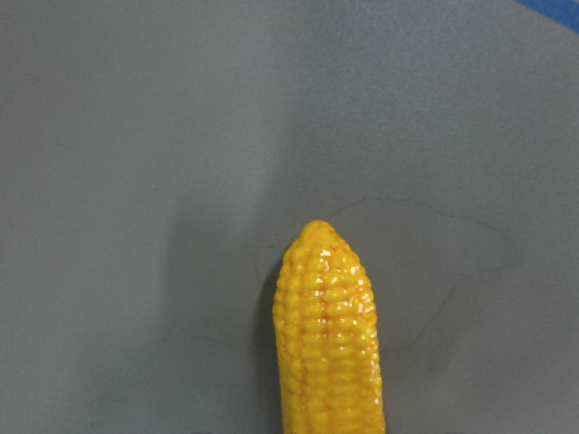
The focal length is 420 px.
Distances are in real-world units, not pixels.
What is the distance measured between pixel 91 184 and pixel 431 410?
0.575ft

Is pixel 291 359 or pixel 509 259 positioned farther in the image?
pixel 509 259

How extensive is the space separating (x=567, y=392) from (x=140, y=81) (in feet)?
0.738

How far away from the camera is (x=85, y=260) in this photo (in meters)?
0.180

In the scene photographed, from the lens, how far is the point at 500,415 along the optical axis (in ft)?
0.594

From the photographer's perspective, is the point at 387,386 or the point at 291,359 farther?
the point at 387,386

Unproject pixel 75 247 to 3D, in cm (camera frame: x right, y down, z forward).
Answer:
(-9.2, 1.4, 18.0)

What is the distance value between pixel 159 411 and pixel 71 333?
52 mm

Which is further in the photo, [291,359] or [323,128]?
[323,128]

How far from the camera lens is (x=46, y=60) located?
0.565 ft

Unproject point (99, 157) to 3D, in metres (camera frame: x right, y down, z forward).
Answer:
(-0.080, -0.024, 0.176)

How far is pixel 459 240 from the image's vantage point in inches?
6.87

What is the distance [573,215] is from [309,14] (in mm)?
136

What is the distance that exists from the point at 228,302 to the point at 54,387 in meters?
0.089

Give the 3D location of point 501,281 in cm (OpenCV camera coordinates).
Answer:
(8.9, 2.8, 17.6)

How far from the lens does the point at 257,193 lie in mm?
175

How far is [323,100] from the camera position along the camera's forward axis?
17.1 cm

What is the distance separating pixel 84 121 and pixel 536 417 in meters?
0.231

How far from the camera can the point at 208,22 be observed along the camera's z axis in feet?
0.554

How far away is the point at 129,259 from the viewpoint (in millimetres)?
180

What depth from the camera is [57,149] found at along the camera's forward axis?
0.577 ft
